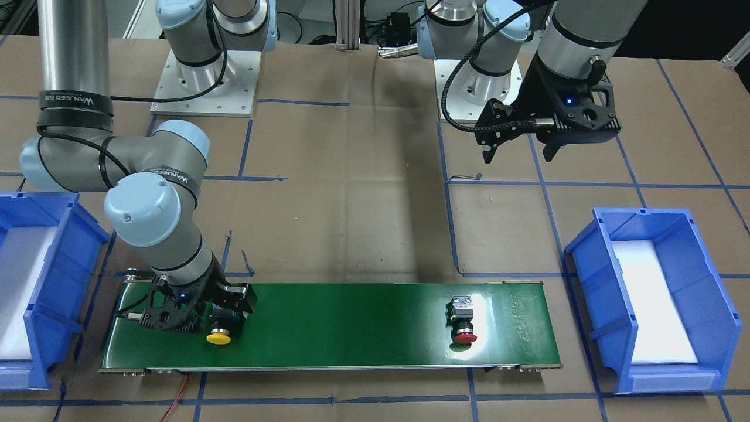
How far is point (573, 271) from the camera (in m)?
0.879
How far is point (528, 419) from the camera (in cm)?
73.7
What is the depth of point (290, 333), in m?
0.723
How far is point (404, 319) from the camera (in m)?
0.746
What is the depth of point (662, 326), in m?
0.800
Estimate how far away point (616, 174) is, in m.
1.029
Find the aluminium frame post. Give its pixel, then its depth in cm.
(348, 12), 108.9 cm
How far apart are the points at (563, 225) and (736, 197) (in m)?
0.460
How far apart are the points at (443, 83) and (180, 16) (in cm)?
66.3
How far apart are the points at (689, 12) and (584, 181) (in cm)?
169.7
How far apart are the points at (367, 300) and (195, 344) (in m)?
0.309
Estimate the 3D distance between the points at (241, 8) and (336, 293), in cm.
60.0
